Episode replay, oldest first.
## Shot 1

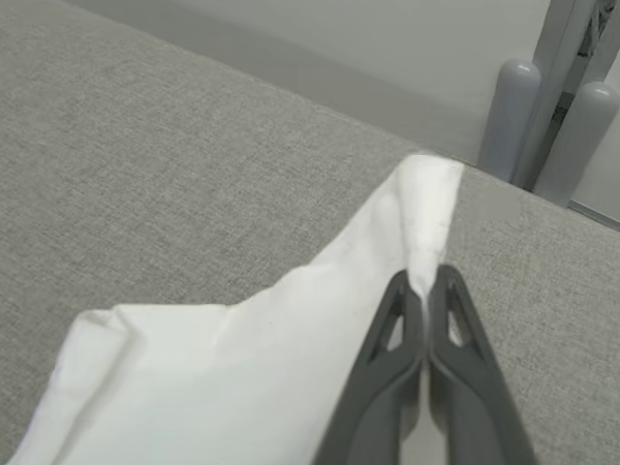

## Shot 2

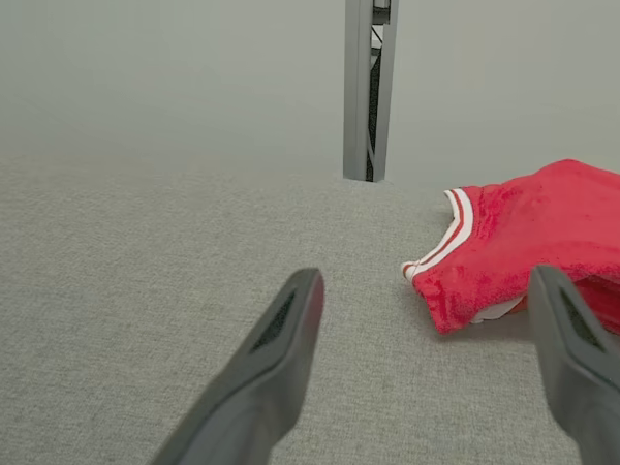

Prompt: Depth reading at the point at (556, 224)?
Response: Approx. 27.6 cm.

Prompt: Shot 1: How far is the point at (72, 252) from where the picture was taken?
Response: Approx. 21.6 cm.

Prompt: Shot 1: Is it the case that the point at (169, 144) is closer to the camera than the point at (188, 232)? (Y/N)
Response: N.

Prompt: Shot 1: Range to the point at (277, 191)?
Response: Approx. 22.7 cm.

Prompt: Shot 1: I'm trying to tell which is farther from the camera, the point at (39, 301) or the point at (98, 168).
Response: The point at (98, 168).

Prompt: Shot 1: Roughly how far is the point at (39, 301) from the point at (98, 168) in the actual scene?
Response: Approx. 6.7 cm.

